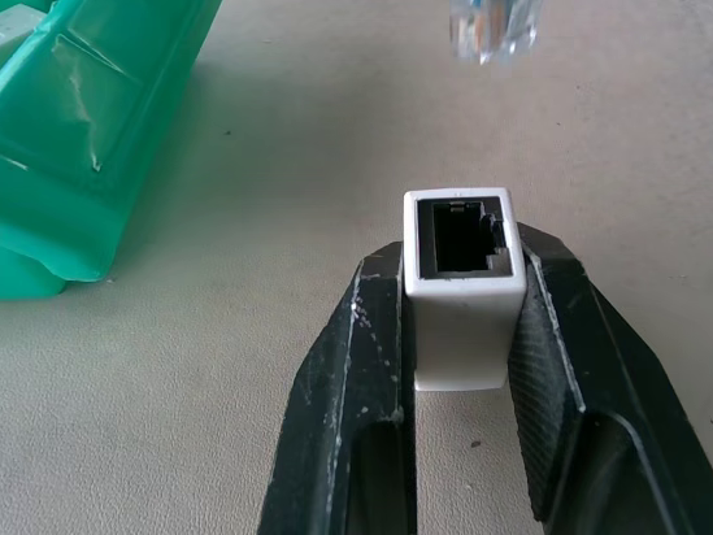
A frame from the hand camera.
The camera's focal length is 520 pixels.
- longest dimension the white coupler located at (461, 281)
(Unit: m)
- 0.037 metres
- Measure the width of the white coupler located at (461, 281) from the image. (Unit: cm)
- 1.8 centimetres
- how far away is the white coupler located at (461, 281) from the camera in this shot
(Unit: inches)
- 3.0 inches
